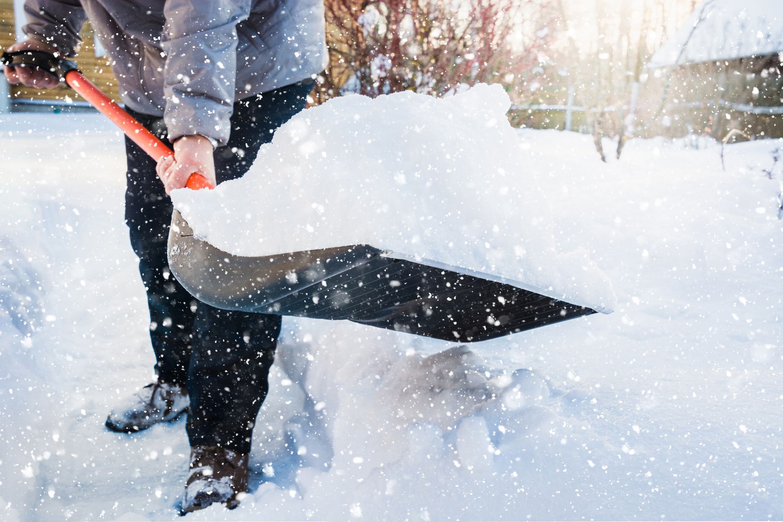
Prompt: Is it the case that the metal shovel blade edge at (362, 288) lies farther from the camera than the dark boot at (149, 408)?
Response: nope

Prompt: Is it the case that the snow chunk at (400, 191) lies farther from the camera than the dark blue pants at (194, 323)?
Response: nope

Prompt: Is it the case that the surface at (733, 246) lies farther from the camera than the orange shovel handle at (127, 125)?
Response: yep

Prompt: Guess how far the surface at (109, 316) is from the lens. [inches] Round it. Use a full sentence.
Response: The surface at (109, 316) appears at a camera distance of 84in.

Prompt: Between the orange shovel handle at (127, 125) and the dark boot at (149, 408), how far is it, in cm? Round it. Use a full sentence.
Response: Going straight from the dark boot at (149, 408) to the orange shovel handle at (127, 125) covers 70cm.

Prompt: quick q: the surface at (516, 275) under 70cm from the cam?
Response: nope

